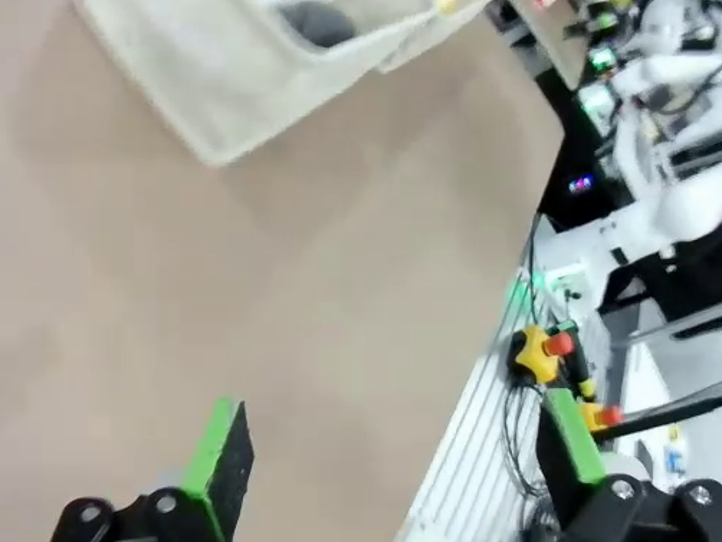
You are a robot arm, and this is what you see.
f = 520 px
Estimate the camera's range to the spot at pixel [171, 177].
approx. 37.1 centimeters
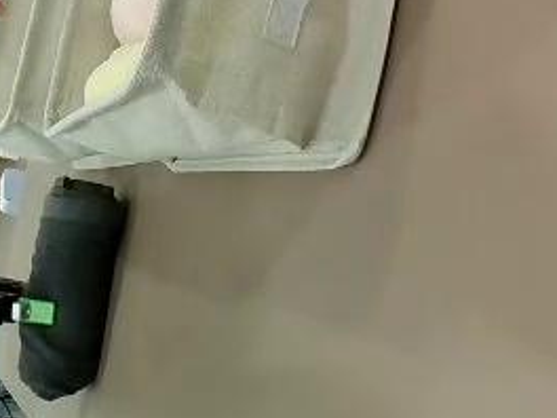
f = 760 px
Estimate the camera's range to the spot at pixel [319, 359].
approx. 41.2 centimeters
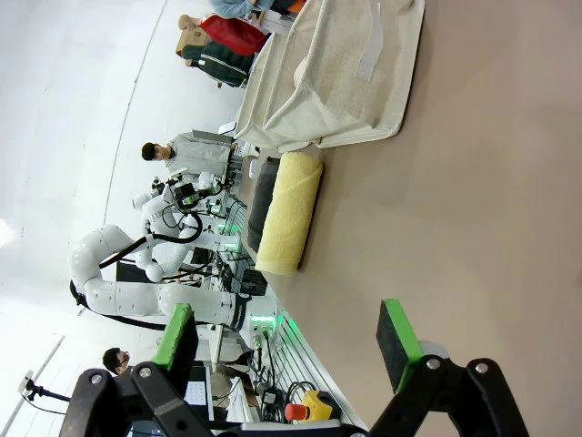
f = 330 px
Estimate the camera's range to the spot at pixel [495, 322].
approx. 20.4 centimeters
